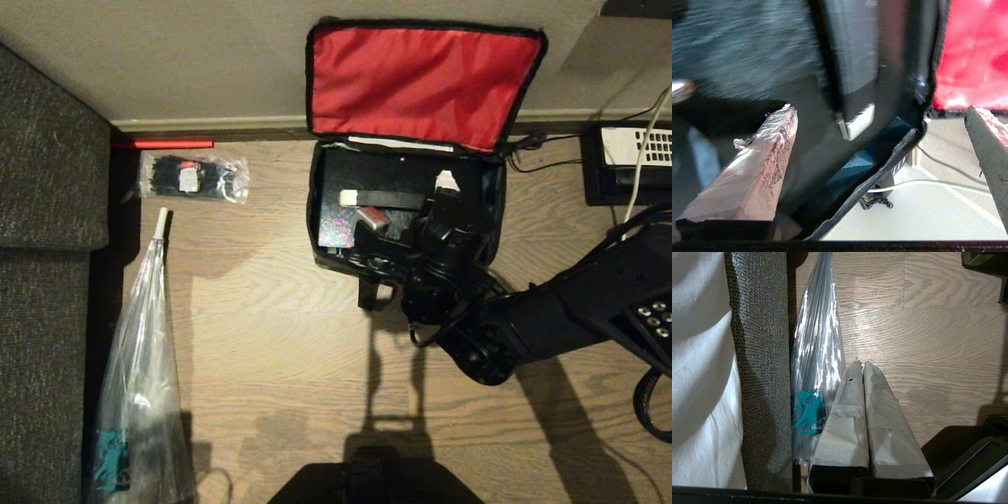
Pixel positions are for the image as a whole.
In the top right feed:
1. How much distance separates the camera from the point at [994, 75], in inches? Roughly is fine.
8 in.
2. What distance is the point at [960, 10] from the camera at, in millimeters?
184 mm.
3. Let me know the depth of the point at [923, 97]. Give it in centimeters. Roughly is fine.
22 cm.
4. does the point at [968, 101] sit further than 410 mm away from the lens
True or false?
False.
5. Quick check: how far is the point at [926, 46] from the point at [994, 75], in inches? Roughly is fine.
4 in.
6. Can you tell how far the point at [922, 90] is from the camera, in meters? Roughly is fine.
0.22 m.
